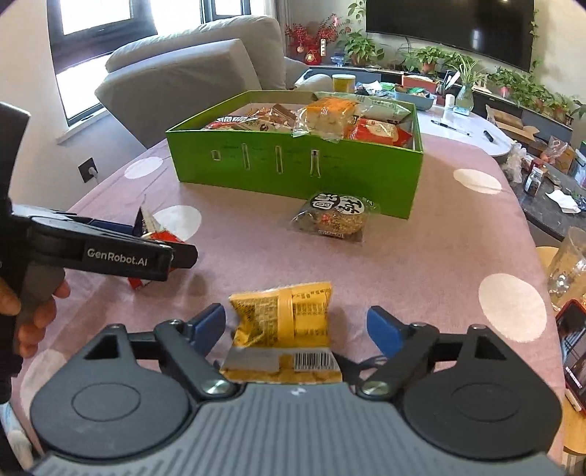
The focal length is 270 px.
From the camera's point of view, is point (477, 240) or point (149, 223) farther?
point (477, 240)

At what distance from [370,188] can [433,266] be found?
89mm

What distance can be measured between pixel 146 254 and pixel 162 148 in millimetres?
376

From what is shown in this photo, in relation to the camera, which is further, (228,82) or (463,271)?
(228,82)

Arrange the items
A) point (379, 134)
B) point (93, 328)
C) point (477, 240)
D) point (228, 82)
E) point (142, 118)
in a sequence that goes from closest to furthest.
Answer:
1. point (93, 328)
2. point (477, 240)
3. point (379, 134)
4. point (228, 82)
5. point (142, 118)

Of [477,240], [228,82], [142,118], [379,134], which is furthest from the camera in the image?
[142,118]

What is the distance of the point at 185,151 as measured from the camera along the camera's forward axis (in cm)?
28.5

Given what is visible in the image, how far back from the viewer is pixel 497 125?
1.535 m

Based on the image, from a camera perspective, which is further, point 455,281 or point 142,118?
point 142,118

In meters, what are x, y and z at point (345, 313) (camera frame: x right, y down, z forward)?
(0.032, 0.047, 0.175)

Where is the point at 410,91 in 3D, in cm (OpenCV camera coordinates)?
(49.5, -66.1, 97.8)

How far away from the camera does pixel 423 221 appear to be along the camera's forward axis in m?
0.241

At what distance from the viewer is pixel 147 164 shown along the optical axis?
38.0cm

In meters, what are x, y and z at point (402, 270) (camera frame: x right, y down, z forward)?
(0.081, 0.021, 0.199)

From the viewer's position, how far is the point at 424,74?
1.818 metres

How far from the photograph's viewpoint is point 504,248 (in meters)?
0.207

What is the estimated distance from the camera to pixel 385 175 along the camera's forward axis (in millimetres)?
224

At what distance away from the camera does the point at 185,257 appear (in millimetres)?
195

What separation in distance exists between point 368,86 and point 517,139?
152.4 centimetres

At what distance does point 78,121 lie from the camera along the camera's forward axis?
813 millimetres

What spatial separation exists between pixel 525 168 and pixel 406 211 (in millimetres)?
896

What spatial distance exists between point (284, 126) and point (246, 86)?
38.5 cm

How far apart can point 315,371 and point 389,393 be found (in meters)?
0.066
